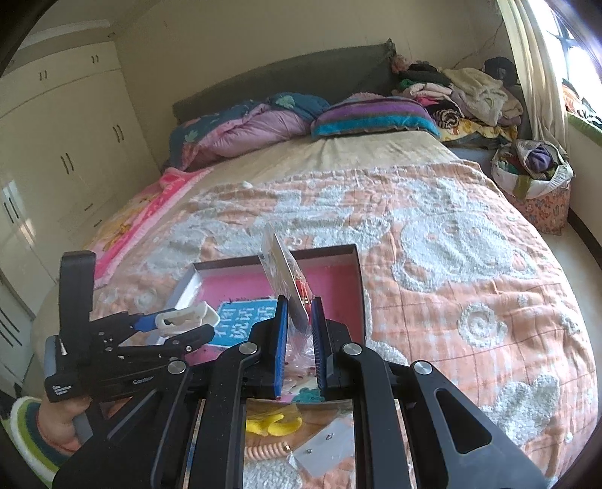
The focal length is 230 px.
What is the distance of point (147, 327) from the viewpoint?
0.203m

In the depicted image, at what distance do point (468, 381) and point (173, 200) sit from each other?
1.105 meters

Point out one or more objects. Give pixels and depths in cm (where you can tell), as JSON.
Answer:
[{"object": "clear plastic packet", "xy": [286, 278]}, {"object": "orange coil tie", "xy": [263, 450]}, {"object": "yellow clip", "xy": [271, 423], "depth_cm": 16.8}]

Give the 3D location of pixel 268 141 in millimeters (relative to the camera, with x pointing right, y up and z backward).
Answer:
(-171, 587, -1194)

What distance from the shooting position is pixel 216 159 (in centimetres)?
125.9

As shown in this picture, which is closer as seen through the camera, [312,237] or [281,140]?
[312,237]

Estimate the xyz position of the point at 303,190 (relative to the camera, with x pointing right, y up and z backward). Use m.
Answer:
(0.012, 0.149, -0.611)

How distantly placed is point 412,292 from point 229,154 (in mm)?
1252

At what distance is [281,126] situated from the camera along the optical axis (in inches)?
45.23

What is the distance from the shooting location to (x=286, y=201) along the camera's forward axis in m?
0.583

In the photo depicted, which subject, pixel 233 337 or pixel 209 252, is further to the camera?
pixel 209 252

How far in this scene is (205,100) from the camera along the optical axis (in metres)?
1.780

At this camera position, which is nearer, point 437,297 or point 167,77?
point 437,297

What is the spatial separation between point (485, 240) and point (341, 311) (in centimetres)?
28.0

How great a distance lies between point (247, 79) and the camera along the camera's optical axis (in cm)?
163.2

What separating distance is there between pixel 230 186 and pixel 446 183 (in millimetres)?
664

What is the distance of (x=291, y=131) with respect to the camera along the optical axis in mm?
1170

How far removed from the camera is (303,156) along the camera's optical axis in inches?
35.39
